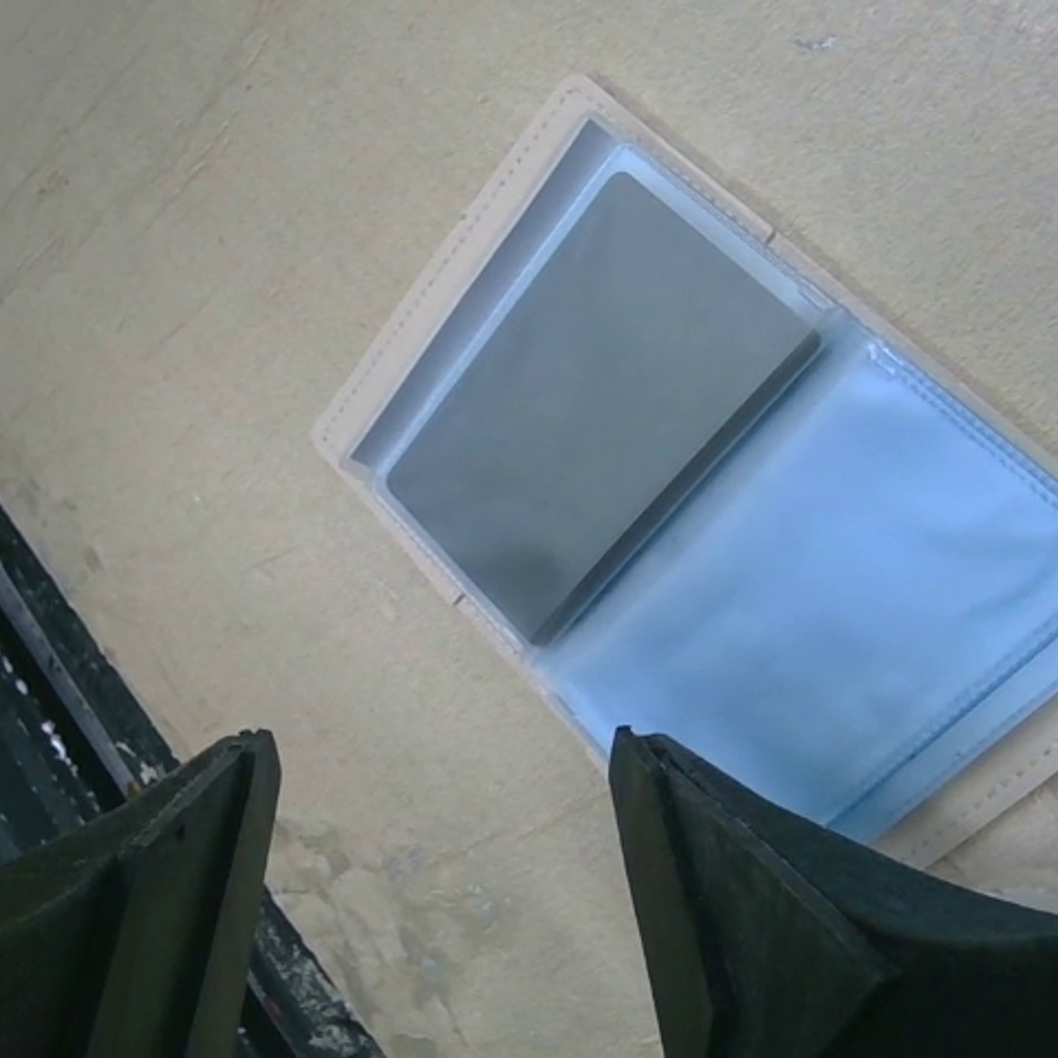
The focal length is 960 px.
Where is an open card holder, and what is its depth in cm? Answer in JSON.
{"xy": [920, 574], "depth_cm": 16.9}
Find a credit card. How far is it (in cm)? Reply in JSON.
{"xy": [598, 397], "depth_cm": 19.5}
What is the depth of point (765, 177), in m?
0.186
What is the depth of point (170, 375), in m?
0.271
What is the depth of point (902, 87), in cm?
17.3
